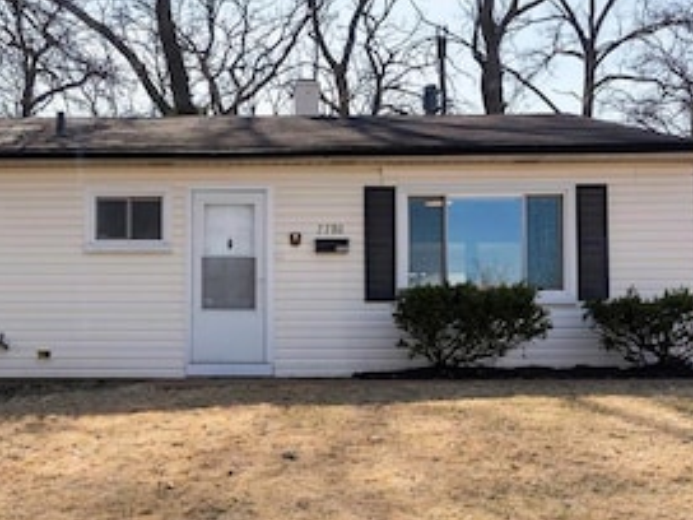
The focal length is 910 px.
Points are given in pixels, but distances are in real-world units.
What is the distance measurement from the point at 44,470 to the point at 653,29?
2633 cm

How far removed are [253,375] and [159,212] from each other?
2305 millimetres

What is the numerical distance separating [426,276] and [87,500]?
6550 mm

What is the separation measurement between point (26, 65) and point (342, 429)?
1084cm

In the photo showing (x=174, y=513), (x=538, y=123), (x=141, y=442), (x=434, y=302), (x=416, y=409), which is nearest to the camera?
(x=174, y=513)

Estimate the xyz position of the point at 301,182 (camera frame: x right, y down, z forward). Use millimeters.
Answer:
(-565, -921, 11128)

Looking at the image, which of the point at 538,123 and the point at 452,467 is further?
the point at 538,123

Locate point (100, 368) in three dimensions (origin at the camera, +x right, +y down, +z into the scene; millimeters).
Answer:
(-3000, 1316, 10709)

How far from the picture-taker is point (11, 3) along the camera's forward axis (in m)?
12.9

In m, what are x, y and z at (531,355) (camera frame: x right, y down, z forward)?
(2.18, 1.17, 11.15)

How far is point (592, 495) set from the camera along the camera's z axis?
210 inches

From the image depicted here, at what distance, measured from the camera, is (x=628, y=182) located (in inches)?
452

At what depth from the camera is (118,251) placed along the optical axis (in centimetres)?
1078

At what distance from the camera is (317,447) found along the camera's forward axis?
6588 millimetres

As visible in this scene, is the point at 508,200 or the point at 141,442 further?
the point at 508,200

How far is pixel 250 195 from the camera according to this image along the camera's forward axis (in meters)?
11.1

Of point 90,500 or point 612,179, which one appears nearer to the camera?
point 90,500

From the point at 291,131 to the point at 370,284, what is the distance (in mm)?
2629

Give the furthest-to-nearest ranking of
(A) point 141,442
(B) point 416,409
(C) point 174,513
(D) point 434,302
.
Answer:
(D) point 434,302 > (B) point 416,409 > (A) point 141,442 > (C) point 174,513

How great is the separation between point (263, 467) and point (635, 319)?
614 cm

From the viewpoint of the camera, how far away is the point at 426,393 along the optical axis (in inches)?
361

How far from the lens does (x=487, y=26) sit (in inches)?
1076

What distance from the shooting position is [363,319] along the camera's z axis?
1105 cm
